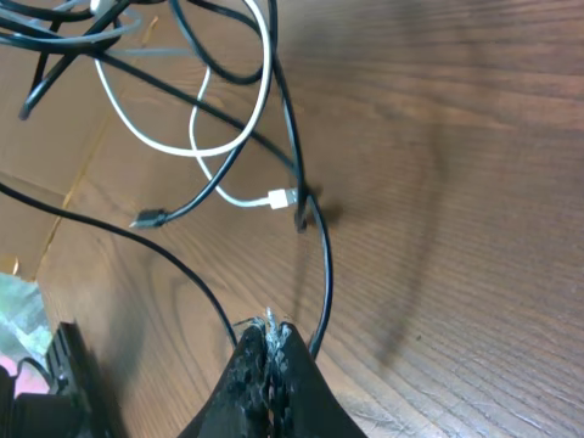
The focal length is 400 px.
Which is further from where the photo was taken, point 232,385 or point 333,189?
point 333,189

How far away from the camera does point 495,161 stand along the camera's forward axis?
23.7 centimetres

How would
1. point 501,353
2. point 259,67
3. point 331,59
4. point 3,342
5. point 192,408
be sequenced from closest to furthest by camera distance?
point 501,353, point 192,408, point 331,59, point 259,67, point 3,342

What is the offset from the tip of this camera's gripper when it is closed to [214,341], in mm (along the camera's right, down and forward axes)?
(-63, 76, 259)

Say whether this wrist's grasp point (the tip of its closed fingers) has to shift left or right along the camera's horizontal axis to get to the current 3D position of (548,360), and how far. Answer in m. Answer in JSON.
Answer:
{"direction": "right", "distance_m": 0.124}

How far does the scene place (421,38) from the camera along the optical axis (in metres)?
0.308

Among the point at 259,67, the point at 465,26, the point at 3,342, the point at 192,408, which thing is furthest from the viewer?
the point at 3,342

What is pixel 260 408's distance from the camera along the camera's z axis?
0.063 meters

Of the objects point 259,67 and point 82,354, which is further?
point 82,354

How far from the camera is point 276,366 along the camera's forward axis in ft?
0.253

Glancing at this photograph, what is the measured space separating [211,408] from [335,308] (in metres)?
0.220

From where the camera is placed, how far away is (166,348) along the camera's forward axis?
0.402 metres

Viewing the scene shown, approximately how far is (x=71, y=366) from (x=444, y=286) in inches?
18.95

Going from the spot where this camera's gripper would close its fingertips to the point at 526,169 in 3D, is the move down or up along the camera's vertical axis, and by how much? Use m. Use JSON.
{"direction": "up", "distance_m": 0.061}

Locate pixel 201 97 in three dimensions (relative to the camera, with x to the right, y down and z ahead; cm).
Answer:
(-13.0, -17.3, 55.3)

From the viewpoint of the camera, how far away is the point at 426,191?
26.0cm

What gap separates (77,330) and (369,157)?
1.749 feet

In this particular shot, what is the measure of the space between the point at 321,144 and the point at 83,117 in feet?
2.385

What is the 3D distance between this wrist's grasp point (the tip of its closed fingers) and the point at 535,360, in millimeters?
157

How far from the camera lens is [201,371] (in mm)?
351

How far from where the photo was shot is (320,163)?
1.108 ft

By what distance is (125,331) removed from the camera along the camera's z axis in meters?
0.477

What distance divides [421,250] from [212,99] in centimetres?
38.2

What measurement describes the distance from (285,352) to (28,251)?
0.983 m

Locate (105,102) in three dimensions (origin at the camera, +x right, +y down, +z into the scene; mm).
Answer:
(-428, -267, 870)

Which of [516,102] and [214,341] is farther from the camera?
[214,341]

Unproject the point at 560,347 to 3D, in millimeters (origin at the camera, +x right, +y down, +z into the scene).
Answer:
(121, 58, 187)
